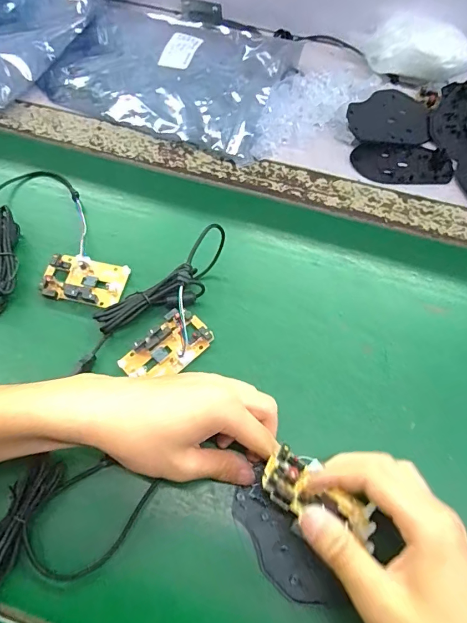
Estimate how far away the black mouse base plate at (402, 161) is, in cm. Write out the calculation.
Edges: (350, 162), (453, 166)
Physical size ≈ 11.4 cm
Size in pixels = √((453 − 350)² + (166 − 162)²) = 103 px
Focal length ≈ 410 px
Depth = focal length × physical size / size in pixels = 410 × 11.4 / 103 = 45.4 cm
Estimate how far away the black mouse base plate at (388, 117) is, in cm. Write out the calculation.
Edges: (346, 115), (428, 120)
Physical size ≈ 9.6 cm
Size in pixels = √((428 − 346)² + (120 − 115)²) = 82 px
Depth = focal length × physical size / size in pixels = 410 × 9.6 / 82 = 48.0 cm
